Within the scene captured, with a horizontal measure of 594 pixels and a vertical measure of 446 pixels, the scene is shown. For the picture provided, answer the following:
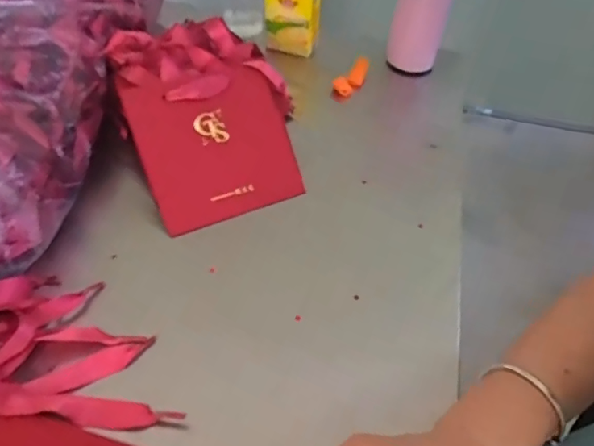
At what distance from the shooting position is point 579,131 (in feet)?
6.268

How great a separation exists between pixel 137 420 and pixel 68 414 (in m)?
0.044

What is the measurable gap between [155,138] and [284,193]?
5.20 inches

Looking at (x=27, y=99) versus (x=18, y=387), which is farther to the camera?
(x=27, y=99)

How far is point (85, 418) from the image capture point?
34.0 cm

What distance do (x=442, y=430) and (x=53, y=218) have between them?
1.122 ft

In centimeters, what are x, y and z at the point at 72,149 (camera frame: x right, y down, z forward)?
(-20.6, -6.8, 46.8)

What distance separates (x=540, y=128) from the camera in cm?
187.4

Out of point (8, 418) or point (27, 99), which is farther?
point (27, 99)

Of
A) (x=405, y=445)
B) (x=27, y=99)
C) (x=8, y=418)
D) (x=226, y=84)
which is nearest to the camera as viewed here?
(x=405, y=445)

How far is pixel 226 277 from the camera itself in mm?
542

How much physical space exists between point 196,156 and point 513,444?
35.1 centimetres

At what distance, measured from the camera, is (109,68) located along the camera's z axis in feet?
1.766

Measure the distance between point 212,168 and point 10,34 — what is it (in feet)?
0.695

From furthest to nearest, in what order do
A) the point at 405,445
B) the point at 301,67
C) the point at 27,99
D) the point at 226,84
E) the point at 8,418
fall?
the point at 301,67 > the point at 226,84 > the point at 27,99 > the point at 8,418 > the point at 405,445

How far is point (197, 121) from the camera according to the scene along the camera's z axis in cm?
48.0

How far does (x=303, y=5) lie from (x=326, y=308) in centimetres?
38.5

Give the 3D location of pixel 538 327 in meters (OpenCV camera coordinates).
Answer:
(0.167, 0.072, 0.334)

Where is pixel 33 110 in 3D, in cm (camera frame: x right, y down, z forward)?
(-23.0, -9.9, 44.8)

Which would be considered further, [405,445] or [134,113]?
[134,113]

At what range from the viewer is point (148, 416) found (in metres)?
0.348

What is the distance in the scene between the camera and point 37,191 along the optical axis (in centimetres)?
40.8

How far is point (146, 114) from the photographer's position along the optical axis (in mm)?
464
